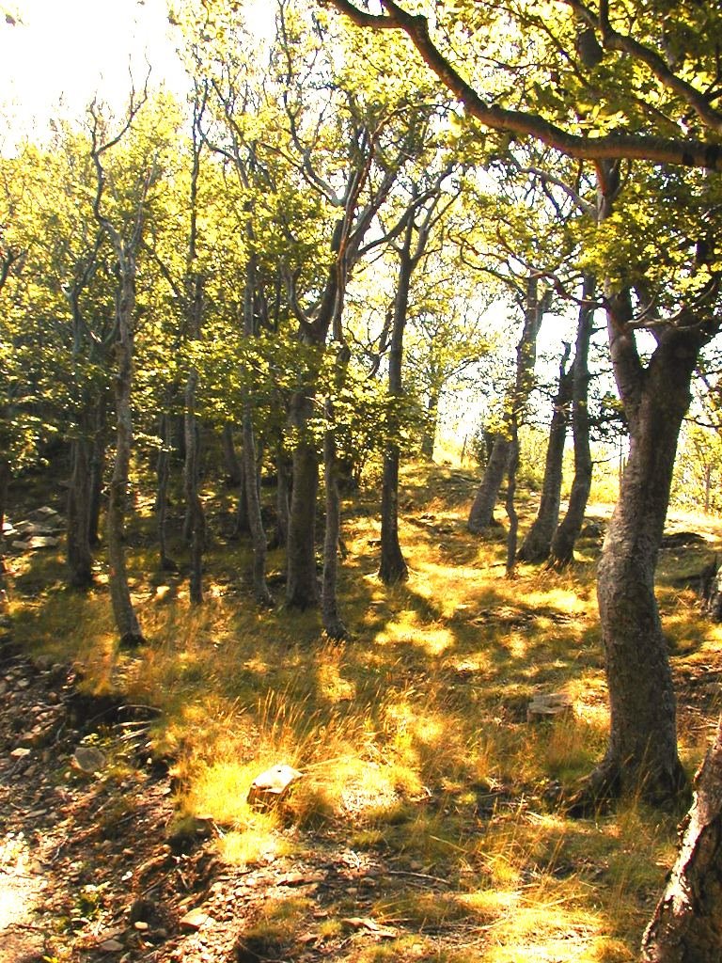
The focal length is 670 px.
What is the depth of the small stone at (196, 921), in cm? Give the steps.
Edges: (180, 928), (209, 914)
True size ~ 24.6 cm
Apparent size = sqrt((209 - 180)**2 + (928 - 914)**2) = 32 px
Depth = focal length * true size / apparent size = 670 * 24.6 / 32 = 515.1 cm
